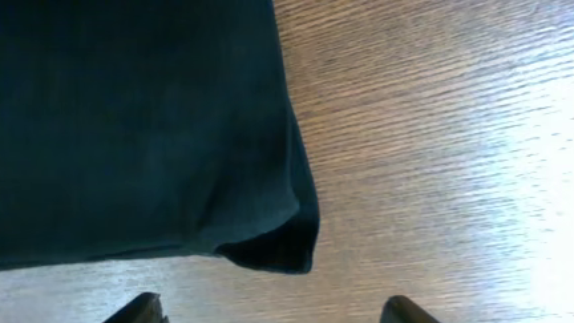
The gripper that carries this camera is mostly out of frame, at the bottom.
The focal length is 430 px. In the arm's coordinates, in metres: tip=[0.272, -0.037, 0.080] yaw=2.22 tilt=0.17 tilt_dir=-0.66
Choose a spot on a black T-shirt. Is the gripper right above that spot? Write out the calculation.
Black T-shirt: at (76, 130)
Going straight down, the gripper lands at: (308, 143)
Error right in the picture: about -0.101 m
Error up in the picture: about -0.001 m
Picture right, in the arm's axes = (cos(yaw), sin(yaw)) = (cos(2.22), sin(2.22)) = (-0.605, 0.797)
Picture up, in the arm's axes = (-sin(yaw), cos(yaw)) = (-0.797, -0.605)
Move = error right * picture right + error up * picture up = -0.101 * (-0.605, 0.797) + (-0.001) * (-0.797, -0.605) = (0.062, -0.080) m
Target = tip + move = (0.272, -0.037) + (0.062, -0.080) = (0.334, -0.117) m
Length of the move = sqrt(0.062^2 + (-0.080)^2) = 0.101 m
Lined up (within 0.02 m)? 0.101 >= 0.02, so no
